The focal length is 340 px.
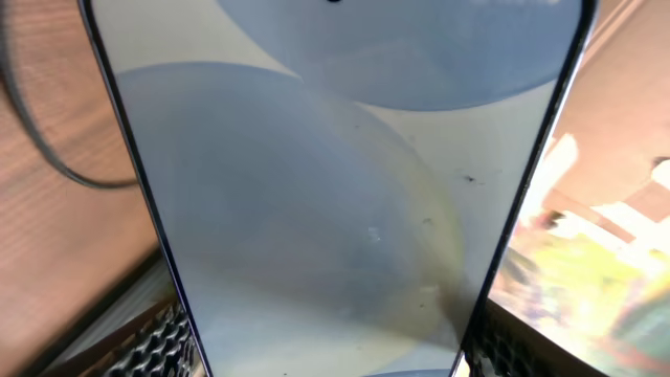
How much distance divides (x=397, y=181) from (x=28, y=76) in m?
0.192

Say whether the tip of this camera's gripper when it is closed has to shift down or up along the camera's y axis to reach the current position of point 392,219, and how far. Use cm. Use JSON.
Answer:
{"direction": "up", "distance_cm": 2.7}

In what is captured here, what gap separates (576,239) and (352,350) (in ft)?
3.492

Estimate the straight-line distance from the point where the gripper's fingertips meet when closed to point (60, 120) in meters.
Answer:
0.194

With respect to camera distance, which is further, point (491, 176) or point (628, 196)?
point (628, 196)

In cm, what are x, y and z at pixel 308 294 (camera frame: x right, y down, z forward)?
(-0.7, 2.6, 8.4)

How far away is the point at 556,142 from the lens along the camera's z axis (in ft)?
2.609

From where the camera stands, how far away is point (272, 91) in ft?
0.197

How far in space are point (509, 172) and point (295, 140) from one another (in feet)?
0.140

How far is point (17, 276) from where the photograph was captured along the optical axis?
219mm

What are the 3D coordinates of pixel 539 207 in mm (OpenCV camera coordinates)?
(549, 51, 911)

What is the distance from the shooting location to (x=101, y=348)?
6.2cm

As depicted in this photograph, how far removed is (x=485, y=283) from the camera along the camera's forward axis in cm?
8.2

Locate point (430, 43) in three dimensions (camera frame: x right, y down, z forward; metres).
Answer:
(0.016, -0.024, 0.056)

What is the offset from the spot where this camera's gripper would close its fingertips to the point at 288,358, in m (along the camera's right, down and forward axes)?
(-0.013, 0.015, 0.002)

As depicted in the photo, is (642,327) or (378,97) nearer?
(378,97)

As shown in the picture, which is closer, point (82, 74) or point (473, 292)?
point (473, 292)

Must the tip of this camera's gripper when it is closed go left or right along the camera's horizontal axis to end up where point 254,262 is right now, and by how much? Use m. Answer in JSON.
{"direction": "left", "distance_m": 0.018}

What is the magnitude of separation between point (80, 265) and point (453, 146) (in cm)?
31.4

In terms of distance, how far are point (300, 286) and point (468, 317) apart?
1.72 inches

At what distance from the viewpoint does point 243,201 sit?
7.1cm

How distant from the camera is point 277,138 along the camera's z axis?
0.064 metres

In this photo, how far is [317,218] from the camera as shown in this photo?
7.3cm

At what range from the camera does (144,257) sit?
0.365m

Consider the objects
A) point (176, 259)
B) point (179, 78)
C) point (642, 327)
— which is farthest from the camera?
point (642, 327)

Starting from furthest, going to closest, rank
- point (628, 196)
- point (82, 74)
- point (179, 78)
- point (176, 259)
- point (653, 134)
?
1. point (628, 196)
2. point (653, 134)
3. point (82, 74)
4. point (176, 259)
5. point (179, 78)

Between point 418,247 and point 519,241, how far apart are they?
1.067m
